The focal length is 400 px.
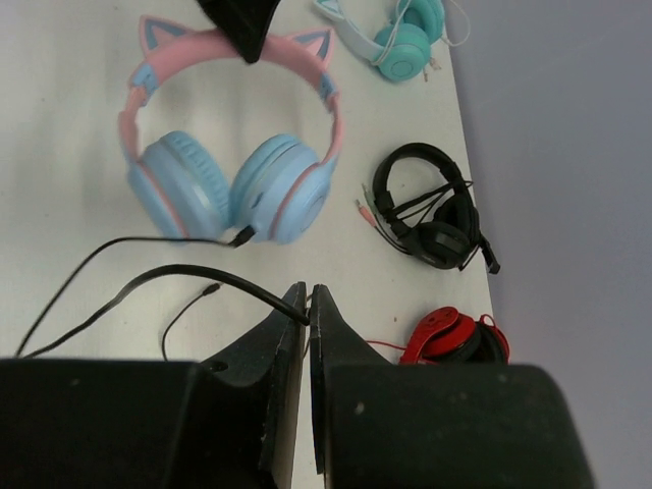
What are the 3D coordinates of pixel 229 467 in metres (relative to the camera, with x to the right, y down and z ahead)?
(-0.010, 0.022, 0.041)

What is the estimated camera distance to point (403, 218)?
58.9 cm

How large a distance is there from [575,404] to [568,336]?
9.9 cm

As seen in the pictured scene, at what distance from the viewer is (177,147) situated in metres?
0.272

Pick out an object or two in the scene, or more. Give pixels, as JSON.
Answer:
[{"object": "cable", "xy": [195, 272]}]

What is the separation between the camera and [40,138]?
1.255ft

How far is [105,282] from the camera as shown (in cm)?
39.0

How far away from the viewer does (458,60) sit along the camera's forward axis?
0.743m

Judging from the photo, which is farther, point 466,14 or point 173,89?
point 466,14

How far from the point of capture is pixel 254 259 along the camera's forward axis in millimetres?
475

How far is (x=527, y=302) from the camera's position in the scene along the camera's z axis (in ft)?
2.087

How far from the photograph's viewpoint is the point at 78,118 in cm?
40.3

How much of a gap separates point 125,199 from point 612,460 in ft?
2.285

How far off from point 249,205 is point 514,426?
26.1 cm

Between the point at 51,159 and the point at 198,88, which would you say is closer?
the point at 51,159

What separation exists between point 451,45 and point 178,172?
683 millimetres

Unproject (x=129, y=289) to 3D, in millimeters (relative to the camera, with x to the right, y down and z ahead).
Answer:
(-194, 39, 391)

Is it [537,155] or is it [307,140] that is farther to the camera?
[537,155]
